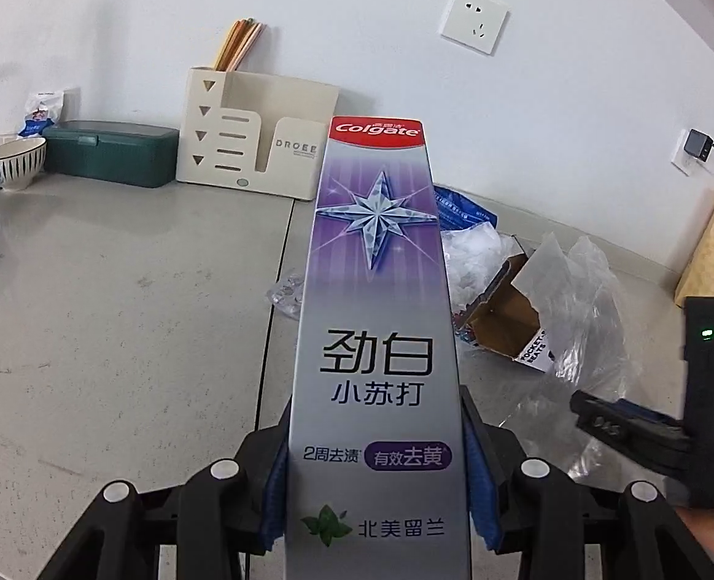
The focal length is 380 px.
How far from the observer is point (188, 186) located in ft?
1.602

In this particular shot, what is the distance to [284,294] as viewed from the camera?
1.109 feet

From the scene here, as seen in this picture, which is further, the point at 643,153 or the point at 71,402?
the point at 643,153

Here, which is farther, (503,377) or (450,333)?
(503,377)

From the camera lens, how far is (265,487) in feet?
0.248

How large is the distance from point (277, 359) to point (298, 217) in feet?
0.842

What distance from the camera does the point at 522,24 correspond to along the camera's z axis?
1.521 feet

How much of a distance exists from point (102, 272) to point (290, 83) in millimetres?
352

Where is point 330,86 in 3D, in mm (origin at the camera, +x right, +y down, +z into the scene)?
(-40, -287, 478)

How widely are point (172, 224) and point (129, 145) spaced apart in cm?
16.4

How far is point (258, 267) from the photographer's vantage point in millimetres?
365

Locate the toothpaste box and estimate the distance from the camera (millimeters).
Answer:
(377, 347), 108 millimeters

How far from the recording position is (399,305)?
116 millimetres

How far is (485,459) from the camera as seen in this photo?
81 millimetres

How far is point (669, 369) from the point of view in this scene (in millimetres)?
412

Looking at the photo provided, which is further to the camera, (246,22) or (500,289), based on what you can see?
(246,22)

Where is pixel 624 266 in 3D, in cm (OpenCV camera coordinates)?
(63.0, -6.0, 73.3)

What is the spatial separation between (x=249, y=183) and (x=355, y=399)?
1.541 feet
